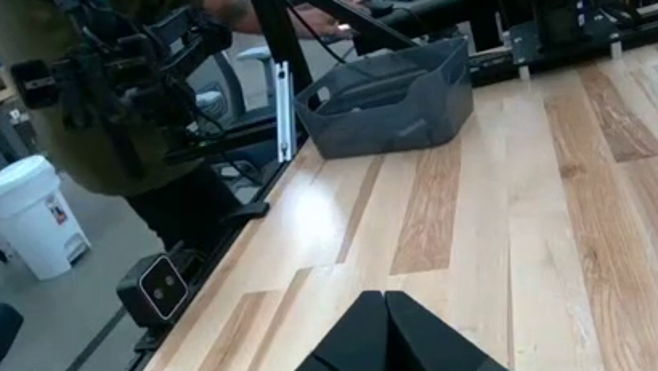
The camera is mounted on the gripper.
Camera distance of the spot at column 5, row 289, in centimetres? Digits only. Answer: 294.5
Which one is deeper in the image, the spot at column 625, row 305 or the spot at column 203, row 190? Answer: spot at column 203, row 190
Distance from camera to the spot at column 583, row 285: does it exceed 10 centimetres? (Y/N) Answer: Y.
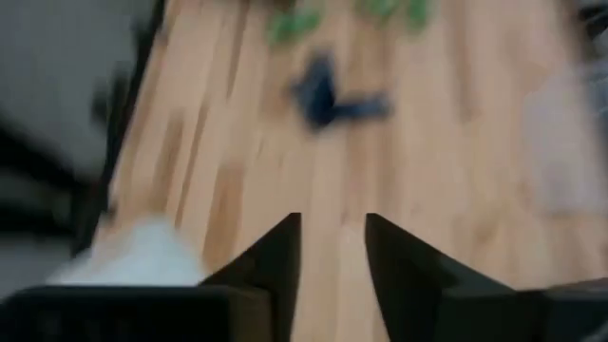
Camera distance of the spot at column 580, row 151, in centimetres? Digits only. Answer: 46.9
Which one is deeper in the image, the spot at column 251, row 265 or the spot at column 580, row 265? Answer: spot at column 580, row 265
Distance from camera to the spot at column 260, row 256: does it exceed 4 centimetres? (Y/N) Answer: Y.
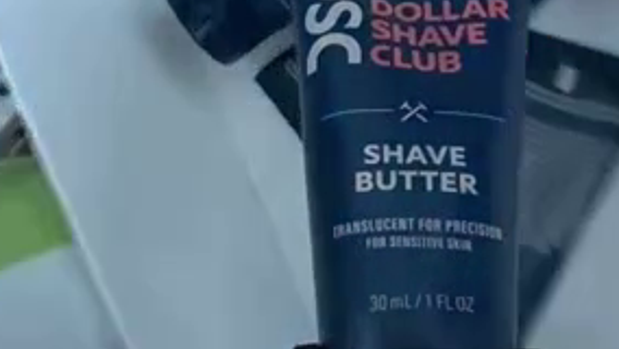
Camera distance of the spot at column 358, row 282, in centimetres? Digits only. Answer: 9.8
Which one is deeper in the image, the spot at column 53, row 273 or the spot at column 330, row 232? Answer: spot at column 53, row 273
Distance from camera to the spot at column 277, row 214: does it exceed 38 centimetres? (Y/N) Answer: N.
